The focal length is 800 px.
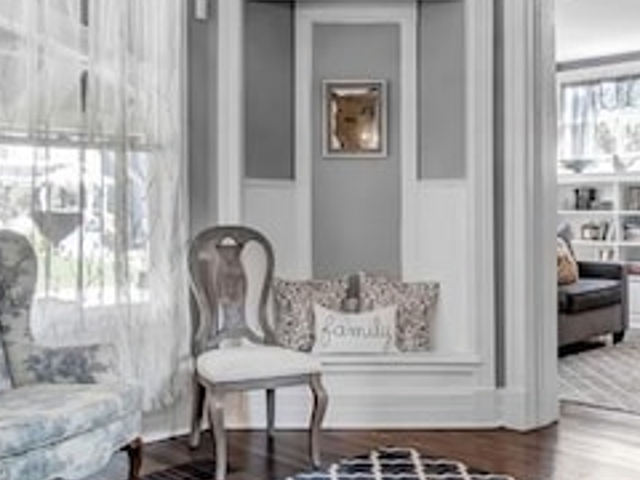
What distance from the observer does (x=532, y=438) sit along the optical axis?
4.16m

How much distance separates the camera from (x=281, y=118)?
15.4ft

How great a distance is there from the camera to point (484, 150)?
4.34 m

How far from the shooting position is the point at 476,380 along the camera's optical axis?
4355 millimetres

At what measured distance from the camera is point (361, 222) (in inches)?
189

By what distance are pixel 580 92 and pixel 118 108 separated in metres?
6.33

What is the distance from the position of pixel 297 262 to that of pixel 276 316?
13.3 inches

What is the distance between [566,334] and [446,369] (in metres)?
2.64

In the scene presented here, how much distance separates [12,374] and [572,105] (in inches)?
286

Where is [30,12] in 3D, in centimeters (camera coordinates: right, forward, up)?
(-130, 366, 103)

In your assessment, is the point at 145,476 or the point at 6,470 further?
the point at 145,476

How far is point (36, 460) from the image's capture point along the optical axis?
270cm

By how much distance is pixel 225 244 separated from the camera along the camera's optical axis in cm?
415

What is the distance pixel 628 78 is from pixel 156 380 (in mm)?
6421

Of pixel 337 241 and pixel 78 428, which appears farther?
pixel 337 241

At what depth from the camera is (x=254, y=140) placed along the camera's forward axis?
459 cm

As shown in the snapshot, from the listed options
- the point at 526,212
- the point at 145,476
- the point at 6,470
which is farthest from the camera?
the point at 526,212

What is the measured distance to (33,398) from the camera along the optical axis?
118 inches

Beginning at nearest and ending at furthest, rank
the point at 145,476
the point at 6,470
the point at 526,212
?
the point at 6,470 < the point at 145,476 < the point at 526,212

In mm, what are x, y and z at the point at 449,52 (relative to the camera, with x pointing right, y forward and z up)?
(746, 4582, 1080)

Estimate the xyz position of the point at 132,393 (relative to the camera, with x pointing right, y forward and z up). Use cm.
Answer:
(-73, 315, -60)

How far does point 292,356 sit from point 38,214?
1335 millimetres
